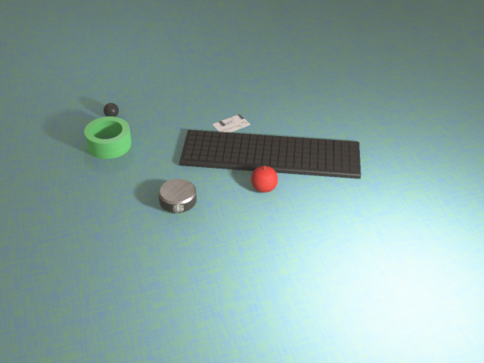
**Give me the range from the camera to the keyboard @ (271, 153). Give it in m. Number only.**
1.64

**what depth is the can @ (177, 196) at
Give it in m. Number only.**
1.49

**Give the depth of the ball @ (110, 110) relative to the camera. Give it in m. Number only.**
1.74

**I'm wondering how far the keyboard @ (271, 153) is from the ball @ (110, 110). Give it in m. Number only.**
0.44

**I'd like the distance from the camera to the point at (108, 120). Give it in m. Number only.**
1.68

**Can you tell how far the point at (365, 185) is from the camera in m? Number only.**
1.58

